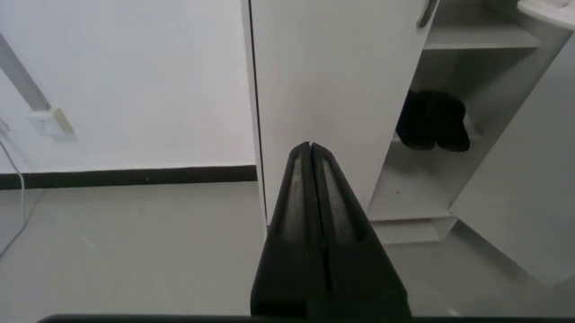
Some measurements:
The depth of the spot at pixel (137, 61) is 694 mm.
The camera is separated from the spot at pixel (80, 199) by 941 mm.
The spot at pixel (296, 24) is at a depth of 379 mm.
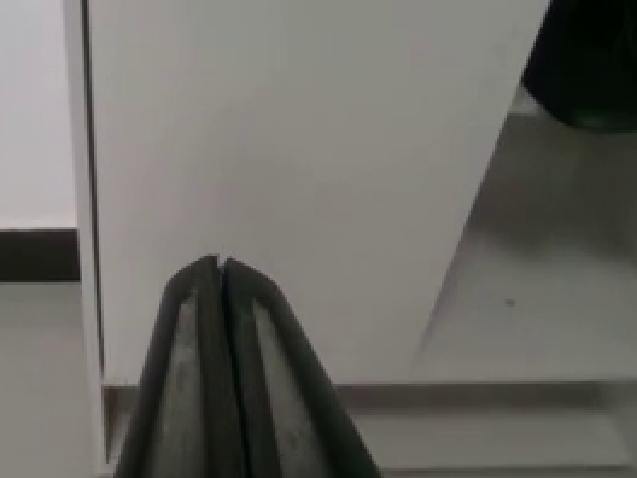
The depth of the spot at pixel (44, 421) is 713 mm.
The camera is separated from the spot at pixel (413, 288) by 584 mm.
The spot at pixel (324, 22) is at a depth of 435 mm.
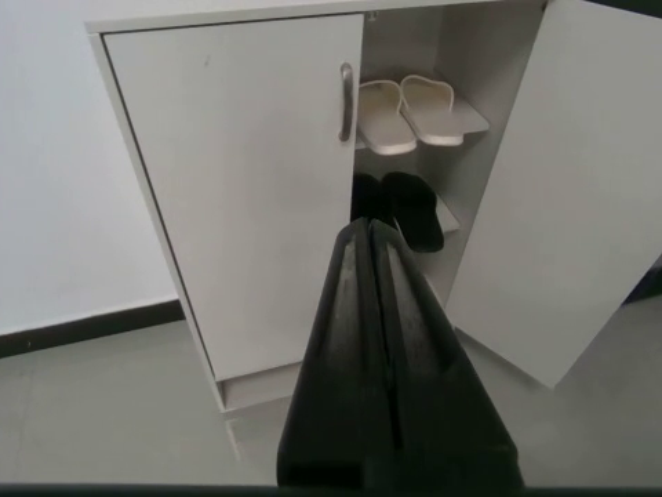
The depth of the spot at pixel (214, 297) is 649 mm.
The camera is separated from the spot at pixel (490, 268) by 769 mm.
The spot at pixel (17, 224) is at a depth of 798 mm.
